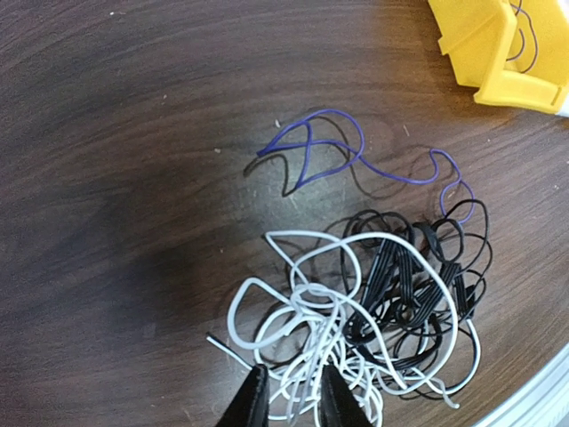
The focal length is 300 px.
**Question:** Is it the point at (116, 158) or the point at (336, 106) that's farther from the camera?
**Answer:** the point at (336, 106)

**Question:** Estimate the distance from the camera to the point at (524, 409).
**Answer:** ~211 mm

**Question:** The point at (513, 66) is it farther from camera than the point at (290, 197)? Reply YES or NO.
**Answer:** YES

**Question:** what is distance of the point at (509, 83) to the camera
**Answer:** ~163 mm

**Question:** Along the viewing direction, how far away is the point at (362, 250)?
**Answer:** ~179 mm

